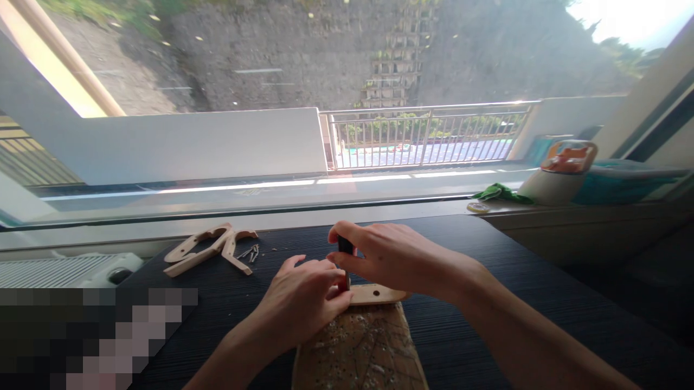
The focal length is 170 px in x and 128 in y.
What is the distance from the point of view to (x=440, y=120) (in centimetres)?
263.8

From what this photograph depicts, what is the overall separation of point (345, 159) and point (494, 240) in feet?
8.692

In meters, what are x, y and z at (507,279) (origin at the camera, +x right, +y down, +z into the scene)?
(0.259, 0.180, 0.284)

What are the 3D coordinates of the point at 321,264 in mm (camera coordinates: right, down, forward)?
(-38, 118, 226)

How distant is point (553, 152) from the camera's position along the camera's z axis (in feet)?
1.641

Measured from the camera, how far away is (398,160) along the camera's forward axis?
9.510ft

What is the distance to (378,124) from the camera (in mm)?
2631

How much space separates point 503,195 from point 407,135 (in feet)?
8.719

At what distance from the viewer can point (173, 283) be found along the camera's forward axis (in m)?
0.311

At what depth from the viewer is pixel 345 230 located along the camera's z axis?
0.575 feet

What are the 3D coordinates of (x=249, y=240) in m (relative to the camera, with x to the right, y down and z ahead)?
(-0.244, 0.140, 0.418)

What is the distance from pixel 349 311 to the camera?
219mm

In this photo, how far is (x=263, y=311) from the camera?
160mm

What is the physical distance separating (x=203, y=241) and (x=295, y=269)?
364mm

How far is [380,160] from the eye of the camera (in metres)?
2.851
